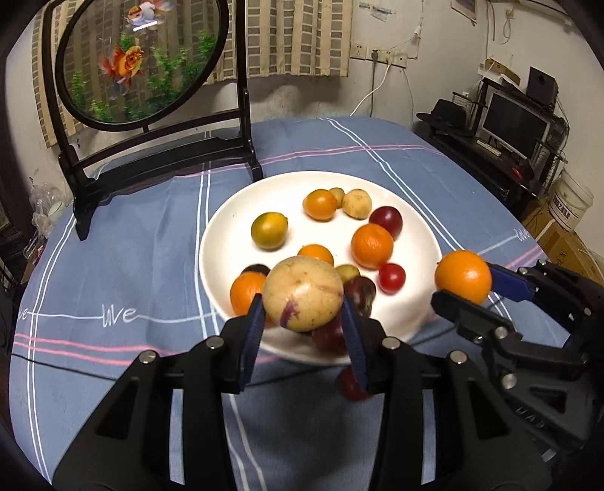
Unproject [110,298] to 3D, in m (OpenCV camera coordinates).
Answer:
(-0.222, 0.068, 0.195)

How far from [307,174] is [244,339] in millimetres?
269

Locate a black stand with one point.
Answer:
(143, 64)

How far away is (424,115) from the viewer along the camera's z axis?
98.7 cm

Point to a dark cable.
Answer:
[76,370]

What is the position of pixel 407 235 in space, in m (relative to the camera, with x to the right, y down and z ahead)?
(0.132, -0.006, 0.267)

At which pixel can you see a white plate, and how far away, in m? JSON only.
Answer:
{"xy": [234, 241], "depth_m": 0.254}

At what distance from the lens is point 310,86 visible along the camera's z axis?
2.910 ft

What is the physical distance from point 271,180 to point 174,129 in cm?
19.5

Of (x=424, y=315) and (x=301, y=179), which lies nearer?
(x=424, y=315)

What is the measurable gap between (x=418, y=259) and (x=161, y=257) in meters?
0.300

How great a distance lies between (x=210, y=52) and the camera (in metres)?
0.243

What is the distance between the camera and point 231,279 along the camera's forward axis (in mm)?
219

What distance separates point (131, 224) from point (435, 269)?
1.337 ft

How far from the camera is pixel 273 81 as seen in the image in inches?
32.73

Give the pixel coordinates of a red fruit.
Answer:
(350, 385)

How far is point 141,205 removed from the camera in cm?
31.3

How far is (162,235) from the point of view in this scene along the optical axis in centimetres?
26.7

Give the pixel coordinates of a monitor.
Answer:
(513,125)

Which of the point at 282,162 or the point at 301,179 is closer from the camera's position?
the point at 301,179

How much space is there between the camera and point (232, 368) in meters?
0.068

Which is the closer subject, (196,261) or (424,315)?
(424,315)
